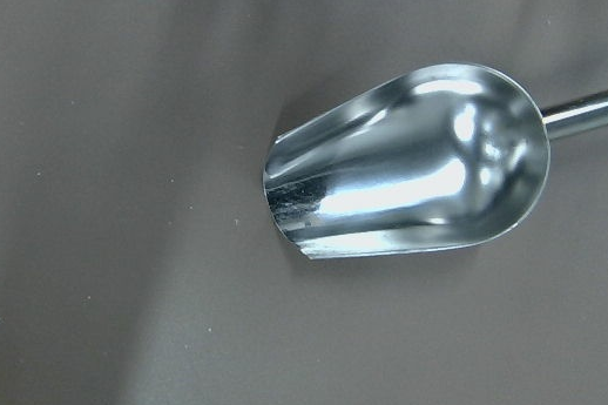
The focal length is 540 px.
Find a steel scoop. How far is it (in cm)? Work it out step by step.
Location: (431, 162)
Edges: (439, 65), (453, 248)
Size in the image = √((453 − 439)² + (248 − 65)²) = 184 px
Physical size ≈ 9.9 cm
Distance from the camera = focal length × physical size ÷ size in the image = 540 × 9.9 ÷ 184 = 29.1 cm
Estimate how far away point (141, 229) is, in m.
0.310
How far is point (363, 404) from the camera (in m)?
0.316
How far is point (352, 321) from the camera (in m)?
0.318
